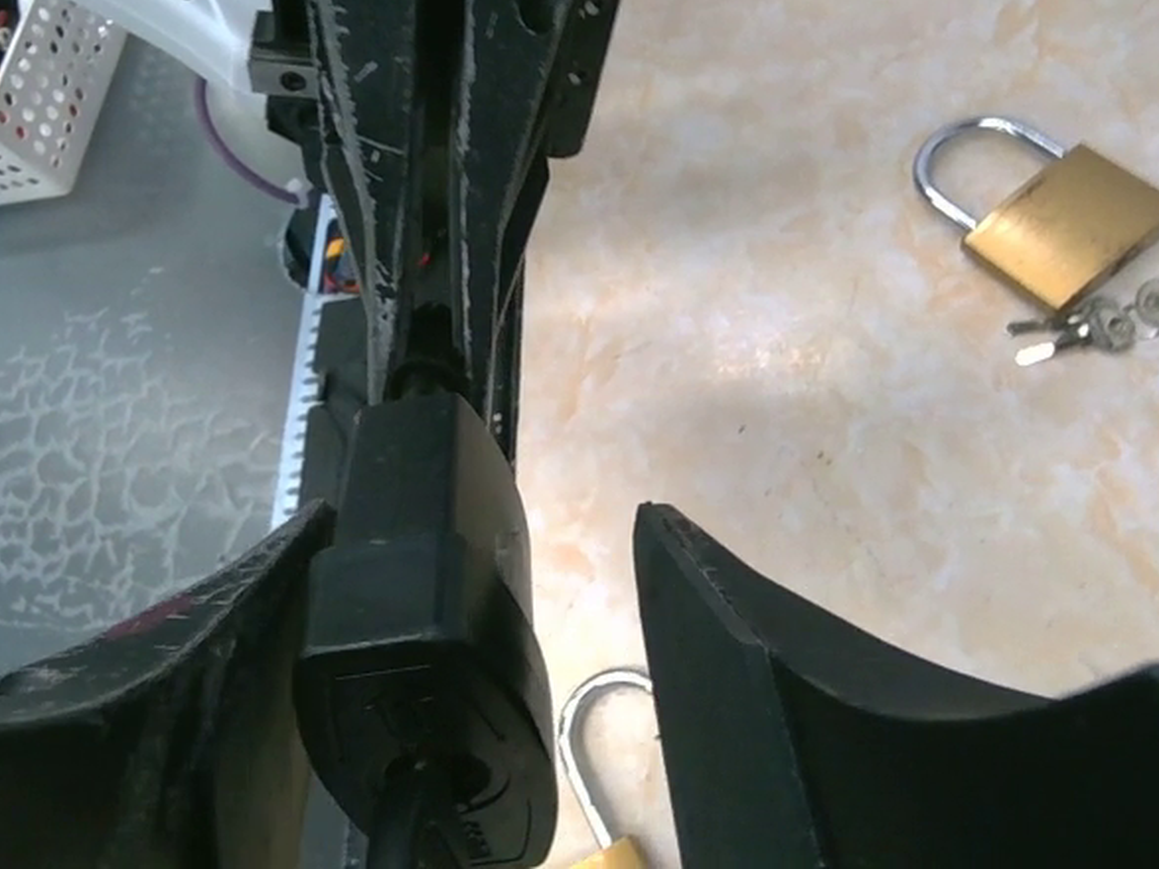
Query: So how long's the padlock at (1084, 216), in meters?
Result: 0.103 meters.
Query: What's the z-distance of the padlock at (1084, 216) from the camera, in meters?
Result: 0.348 meters.
